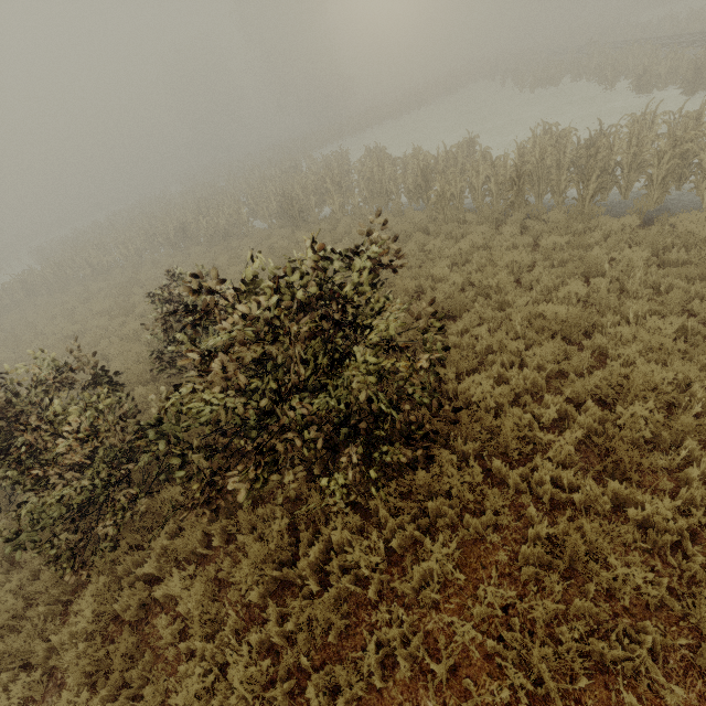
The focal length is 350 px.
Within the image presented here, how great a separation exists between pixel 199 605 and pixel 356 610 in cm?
207

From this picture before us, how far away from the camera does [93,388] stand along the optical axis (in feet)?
23.1

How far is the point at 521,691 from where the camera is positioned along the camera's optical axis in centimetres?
340

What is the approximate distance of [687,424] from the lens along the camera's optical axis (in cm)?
432

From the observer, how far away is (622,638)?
3.31 meters

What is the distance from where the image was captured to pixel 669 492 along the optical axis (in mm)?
4285

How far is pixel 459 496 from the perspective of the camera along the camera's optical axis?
4.77 meters

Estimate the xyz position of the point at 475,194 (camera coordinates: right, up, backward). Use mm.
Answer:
(4323, 5563, -12406)

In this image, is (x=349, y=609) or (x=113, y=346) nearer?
(x=349, y=609)

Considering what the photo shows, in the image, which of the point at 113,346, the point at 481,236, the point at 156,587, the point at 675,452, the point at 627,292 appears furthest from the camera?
the point at 113,346

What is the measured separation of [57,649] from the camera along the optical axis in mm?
4832

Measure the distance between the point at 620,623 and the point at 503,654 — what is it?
115cm

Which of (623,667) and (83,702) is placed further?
(83,702)

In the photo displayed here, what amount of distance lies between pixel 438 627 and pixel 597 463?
2953 millimetres

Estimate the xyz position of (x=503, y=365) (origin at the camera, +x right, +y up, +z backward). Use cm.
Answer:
(281, -24, -658)

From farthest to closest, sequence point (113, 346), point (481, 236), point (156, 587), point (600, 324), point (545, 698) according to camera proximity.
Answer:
point (113, 346), point (481, 236), point (600, 324), point (156, 587), point (545, 698)

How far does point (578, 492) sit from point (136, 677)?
236 inches

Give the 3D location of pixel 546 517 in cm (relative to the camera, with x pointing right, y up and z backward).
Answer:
(226, -192, -411)

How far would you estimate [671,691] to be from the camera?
10.3 feet

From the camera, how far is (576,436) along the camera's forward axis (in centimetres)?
507

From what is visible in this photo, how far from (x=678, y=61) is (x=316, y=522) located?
82.8 feet

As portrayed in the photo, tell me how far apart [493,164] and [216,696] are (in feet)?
47.7

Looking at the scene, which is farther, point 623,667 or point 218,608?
point 218,608
